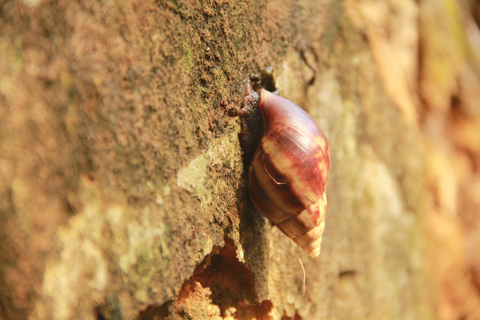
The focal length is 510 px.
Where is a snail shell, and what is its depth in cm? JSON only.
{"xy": [289, 169], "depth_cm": 18.8}
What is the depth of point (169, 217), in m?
0.182
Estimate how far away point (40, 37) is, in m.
0.159
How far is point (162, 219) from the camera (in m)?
0.180
